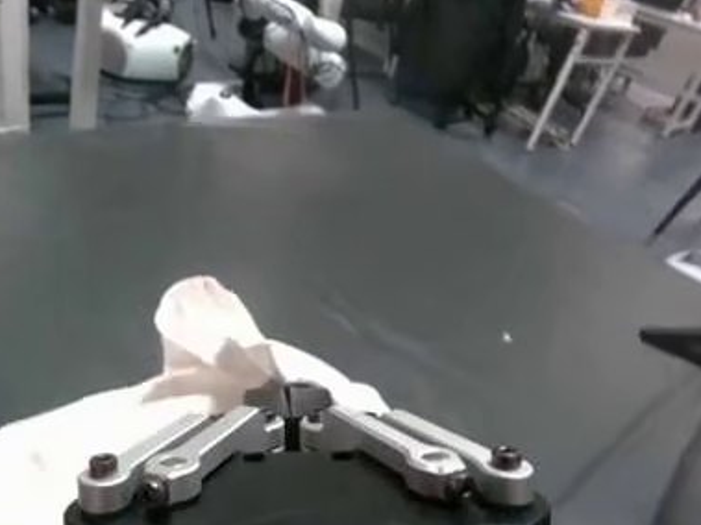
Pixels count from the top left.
<question>what is distance of pixel (648,418) to the camera</question>
<answer>46.4 centimeters</answer>
<question>Now find how far pixel (648,418) is from pixel (611,17).</question>
<answer>375.6 centimeters</answer>
<question>How far into the scene is pixel (611,17), counting from the camera?</question>
<answer>366.4 centimeters</answer>
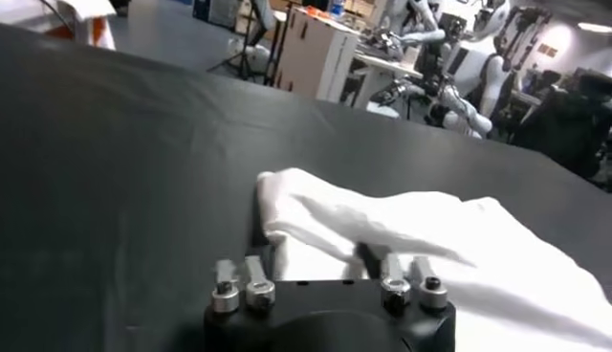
<question>what is distance of pixel (32,196) to the camera</question>
<answer>20.2 centimeters</answer>
<question>Now find how far pixel (182,110) is from pixel (186,231).</question>
<answer>18.6 centimeters</answer>
<question>How far into the scene is pixel (412,175), counting from the camera?</question>
<answer>39.1 centimeters</answer>
